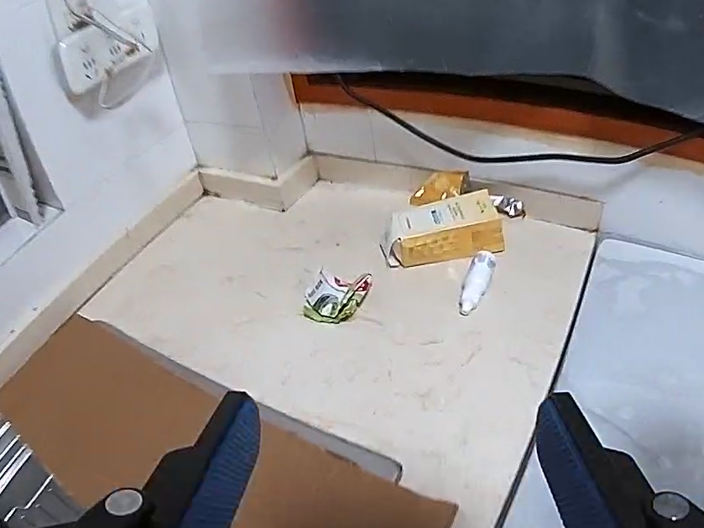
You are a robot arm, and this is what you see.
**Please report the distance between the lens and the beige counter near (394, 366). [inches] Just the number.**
18.3

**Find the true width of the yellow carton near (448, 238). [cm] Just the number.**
6.9

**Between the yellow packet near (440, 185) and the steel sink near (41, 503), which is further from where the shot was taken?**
yellow packet

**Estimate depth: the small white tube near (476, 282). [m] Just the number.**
0.510

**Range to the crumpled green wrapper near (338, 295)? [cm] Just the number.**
53.6

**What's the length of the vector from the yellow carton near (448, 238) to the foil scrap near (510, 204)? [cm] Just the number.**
10.8

